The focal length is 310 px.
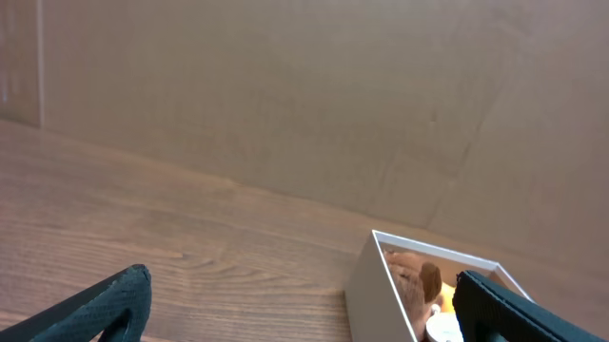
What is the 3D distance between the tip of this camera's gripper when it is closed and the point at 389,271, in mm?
267

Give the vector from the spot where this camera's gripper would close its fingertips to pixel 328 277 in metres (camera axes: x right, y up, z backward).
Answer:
(0.034, -0.119, -0.351)

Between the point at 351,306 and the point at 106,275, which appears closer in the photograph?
the point at 106,275

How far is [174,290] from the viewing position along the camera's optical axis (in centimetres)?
34.3

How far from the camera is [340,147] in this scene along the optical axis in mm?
607

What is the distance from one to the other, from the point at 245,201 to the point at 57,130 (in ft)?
1.229

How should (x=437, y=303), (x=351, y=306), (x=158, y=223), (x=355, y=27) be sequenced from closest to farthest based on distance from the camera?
(x=437, y=303), (x=351, y=306), (x=158, y=223), (x=355, y=27)

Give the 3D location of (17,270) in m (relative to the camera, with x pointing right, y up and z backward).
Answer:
(-0.288, -0.098, -0.306)

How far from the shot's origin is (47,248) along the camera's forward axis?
339 mm

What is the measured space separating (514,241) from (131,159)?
33.55 inches

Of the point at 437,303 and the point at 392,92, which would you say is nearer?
the point at 437,303

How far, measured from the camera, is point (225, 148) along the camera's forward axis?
0.595 metres

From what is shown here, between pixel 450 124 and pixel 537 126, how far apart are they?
0.182 m

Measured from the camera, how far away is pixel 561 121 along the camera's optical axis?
2.004 ft

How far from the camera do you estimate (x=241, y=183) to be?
62.3 centimetres

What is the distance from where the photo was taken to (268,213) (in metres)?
0.553

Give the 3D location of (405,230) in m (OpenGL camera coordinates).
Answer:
(0.216, -0.126, -0.667)

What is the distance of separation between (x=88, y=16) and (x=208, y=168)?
0.316 meters

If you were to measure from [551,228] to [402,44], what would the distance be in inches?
22.32

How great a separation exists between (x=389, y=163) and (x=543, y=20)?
362mm

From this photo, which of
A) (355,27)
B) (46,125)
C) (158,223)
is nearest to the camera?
(158,223)

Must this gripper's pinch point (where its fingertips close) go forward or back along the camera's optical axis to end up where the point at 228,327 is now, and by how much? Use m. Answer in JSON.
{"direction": "forward", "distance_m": 0.227}

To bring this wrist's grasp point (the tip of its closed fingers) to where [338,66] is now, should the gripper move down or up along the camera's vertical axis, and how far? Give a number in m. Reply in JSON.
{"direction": "up", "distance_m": 0.222}

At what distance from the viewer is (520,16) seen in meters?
0.530

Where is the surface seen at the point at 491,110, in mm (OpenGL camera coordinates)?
(360, 120, -595)

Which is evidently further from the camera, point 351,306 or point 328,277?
point 328,277

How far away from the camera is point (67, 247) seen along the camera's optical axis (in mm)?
349
